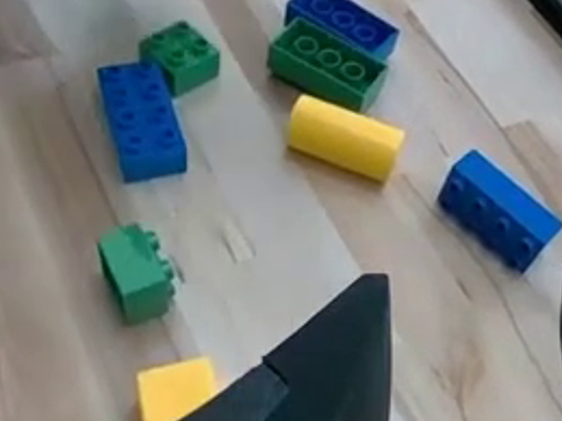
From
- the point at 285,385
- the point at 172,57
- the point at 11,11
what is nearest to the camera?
the point at 285,385

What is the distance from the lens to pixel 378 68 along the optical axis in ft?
1.35

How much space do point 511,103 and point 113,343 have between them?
27.7 centimetres

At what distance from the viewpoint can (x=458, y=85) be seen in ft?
1.45

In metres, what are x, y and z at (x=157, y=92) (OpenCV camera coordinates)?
(-0.062, -0.062, 0.383)

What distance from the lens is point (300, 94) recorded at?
0.42m

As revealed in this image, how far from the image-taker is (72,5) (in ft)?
1.46

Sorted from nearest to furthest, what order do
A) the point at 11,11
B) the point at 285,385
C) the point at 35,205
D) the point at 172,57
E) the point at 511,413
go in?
the point at 285,385
the point at 511,413
the point at 35,205
the point at 172,57
the point at 11,11

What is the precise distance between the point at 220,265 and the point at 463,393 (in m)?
0.13

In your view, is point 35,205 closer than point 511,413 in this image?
No

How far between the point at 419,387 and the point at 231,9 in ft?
0.87

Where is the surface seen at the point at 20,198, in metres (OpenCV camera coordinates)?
(-0.123, -0.006, 0.367)

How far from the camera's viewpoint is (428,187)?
393 mm

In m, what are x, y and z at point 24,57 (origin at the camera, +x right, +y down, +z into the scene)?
(-0.139, -0.086, 0.417)

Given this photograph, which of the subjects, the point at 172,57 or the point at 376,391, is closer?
the point at 376,391

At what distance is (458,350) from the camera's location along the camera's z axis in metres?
0.34

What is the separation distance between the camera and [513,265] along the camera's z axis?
0.36 meters

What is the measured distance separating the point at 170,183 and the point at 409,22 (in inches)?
8.01

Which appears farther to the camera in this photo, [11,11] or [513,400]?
[11,11]

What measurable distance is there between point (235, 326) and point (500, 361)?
0.13m

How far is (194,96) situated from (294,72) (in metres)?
0.06

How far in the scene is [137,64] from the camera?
15.38 inches

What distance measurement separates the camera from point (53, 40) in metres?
0.43
